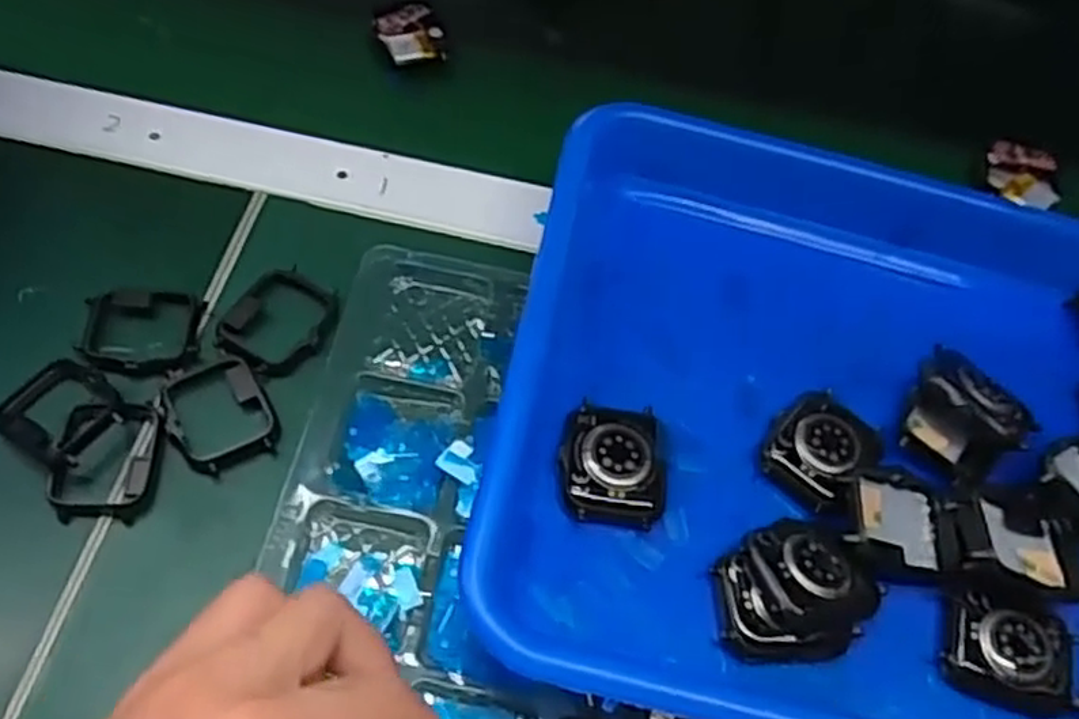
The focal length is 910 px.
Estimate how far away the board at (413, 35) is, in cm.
46.2
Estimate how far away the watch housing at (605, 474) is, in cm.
31.6
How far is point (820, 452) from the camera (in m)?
0.323
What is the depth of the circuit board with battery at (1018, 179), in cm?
43.8
